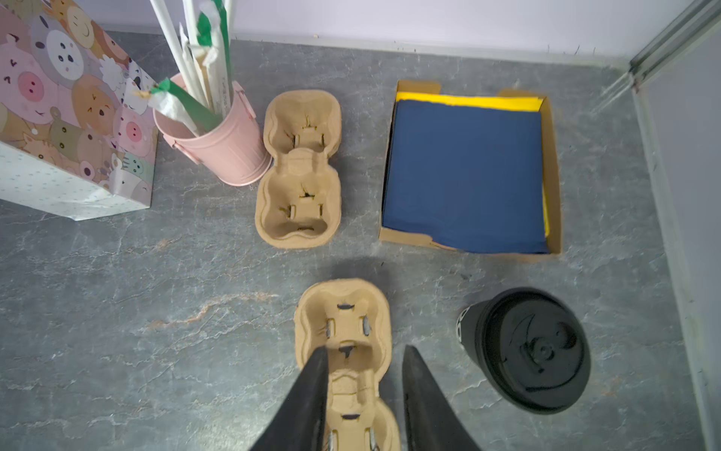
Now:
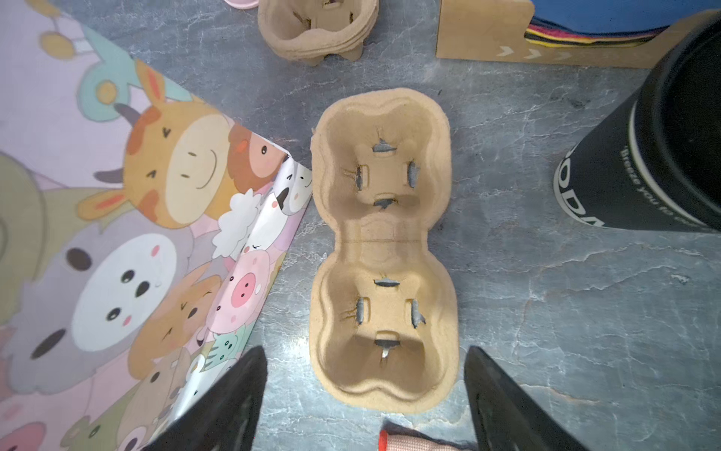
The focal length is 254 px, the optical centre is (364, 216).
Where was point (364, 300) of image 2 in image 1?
[333, 433]
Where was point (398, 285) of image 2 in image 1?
[359, 417]
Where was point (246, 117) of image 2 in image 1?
[234, 274]
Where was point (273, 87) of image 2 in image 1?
[258, 250]
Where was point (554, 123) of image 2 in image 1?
[453, 289]
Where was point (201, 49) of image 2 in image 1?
[195, 213]
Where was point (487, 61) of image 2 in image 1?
[411, 245]
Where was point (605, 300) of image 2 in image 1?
[492, 414]
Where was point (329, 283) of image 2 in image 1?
hidden
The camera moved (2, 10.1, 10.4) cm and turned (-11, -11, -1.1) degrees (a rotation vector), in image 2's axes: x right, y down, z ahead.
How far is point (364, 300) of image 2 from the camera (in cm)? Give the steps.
In image 1: (333, 433)
Lens distortion: small, but non-square pixels can throw off triangulation
Depth ≈ 22.0 cm
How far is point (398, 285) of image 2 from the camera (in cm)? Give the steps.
In image 1: (359, 417)
Lens distortion: small, but non-square pixels can throw off triangulation
Depth ≈ 21.9 cm
